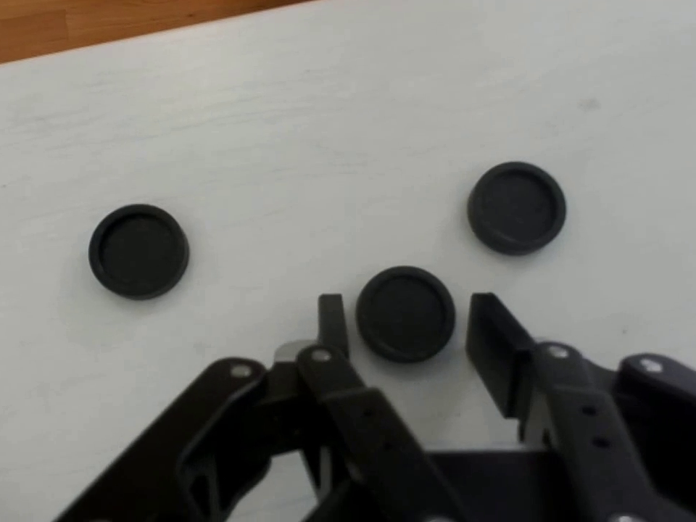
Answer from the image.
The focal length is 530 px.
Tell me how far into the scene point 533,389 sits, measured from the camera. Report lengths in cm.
roughly 11.8 cm
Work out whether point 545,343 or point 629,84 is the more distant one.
point 629,84
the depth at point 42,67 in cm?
roughly 19.0 cm
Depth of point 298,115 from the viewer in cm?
roughly 19.0 cm
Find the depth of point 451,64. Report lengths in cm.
roughly 19.7 cm
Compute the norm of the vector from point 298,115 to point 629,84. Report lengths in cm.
roughly 11.9 cm
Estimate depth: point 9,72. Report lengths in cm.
roughly 18.9 cm
